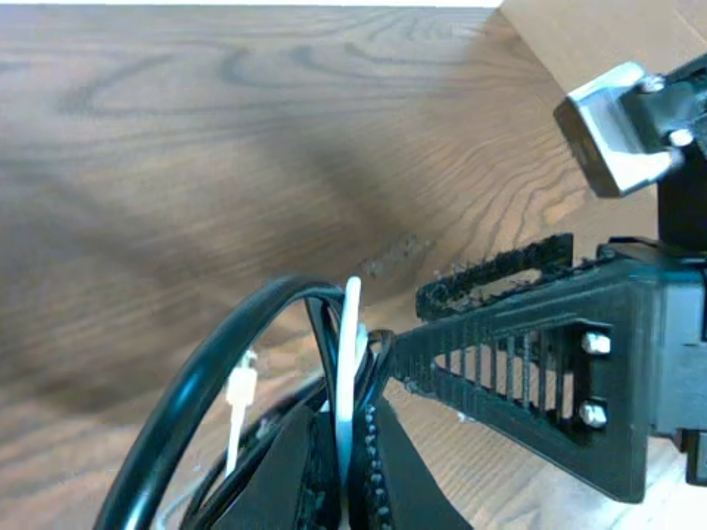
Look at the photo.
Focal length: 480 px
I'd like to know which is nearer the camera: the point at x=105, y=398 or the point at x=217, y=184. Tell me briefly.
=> The point at x=105, y=398.
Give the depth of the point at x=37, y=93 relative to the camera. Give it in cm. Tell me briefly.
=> About 32.9 cm.
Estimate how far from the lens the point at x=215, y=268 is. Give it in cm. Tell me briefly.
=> I'd estimate 33.2 cm.
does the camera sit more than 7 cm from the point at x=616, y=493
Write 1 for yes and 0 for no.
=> 1
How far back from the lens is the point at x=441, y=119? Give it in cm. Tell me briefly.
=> The depth is 55.3 cm.
